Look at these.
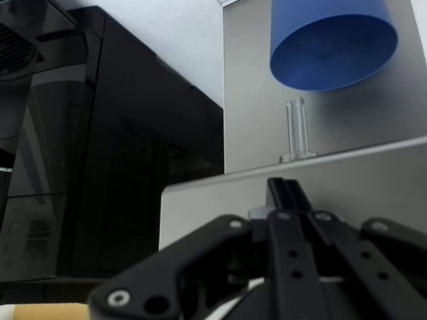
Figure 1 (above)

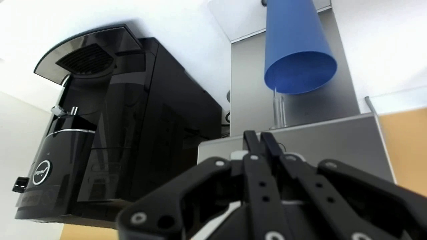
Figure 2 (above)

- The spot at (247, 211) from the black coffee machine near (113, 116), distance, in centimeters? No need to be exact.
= 37
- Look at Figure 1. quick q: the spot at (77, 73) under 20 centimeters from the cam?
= No
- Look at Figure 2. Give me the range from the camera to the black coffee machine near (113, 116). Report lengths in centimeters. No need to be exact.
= 41
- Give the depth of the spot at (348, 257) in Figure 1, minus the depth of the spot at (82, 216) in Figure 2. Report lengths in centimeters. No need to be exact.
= -26
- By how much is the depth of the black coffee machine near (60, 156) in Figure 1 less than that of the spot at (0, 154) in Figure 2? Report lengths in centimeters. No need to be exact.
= 50
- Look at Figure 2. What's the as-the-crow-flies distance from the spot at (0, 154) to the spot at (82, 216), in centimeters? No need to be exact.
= 75
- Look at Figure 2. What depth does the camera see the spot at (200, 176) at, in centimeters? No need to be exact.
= 11
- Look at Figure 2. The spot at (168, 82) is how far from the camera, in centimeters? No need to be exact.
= 50
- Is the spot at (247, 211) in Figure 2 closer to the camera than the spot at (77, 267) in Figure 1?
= Yes
